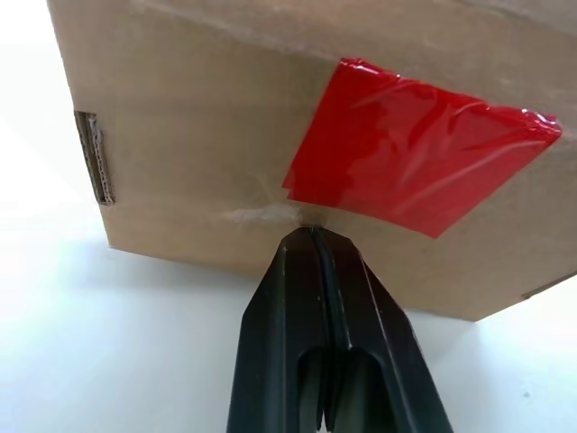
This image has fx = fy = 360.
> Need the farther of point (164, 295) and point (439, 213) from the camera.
point (164, 295)
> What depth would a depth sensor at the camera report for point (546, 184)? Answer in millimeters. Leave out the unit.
72
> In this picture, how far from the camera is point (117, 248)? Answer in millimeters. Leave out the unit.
108
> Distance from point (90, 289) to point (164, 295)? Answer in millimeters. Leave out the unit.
23
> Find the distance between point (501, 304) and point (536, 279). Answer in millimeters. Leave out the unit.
20
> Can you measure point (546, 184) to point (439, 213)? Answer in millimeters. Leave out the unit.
21
